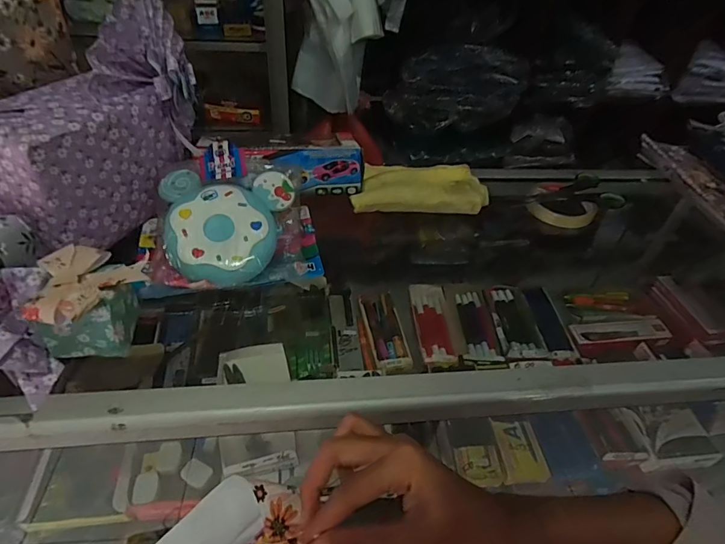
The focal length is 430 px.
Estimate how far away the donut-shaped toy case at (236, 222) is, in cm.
44.1
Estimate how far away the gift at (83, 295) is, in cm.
35.3
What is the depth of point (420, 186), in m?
0.527
